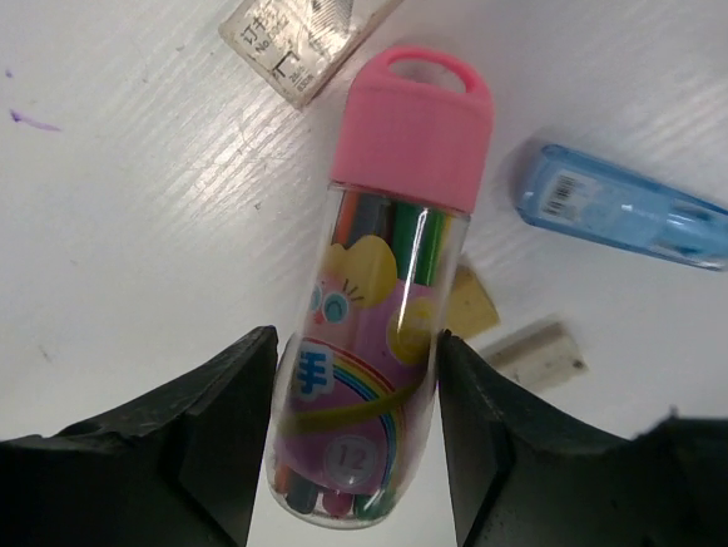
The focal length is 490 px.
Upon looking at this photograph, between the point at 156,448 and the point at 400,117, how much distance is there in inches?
3.73

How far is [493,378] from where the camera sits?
10.2cm

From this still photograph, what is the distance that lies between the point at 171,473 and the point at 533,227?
14.3 cm

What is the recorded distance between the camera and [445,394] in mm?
127

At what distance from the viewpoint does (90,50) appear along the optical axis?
15.8 centimetres

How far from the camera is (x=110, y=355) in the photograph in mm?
209

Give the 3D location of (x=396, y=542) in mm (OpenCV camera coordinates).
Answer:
(17, 141, 253)

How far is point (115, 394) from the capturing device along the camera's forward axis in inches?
8.59

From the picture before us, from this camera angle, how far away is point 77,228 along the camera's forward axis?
18.5cm

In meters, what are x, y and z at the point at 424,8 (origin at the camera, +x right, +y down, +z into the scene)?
(0.018, -0.079, 0.148)

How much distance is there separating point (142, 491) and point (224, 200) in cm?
12.6

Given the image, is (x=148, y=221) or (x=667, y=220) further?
(x=148, y=221)

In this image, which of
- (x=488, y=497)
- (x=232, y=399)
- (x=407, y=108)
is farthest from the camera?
(x=407, y=108)

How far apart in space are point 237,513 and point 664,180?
167 mm

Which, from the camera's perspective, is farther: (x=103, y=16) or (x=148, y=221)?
(x=148, y=221)

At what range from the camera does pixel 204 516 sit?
0.292 feet

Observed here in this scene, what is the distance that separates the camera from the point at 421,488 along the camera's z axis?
23.5 centimetres
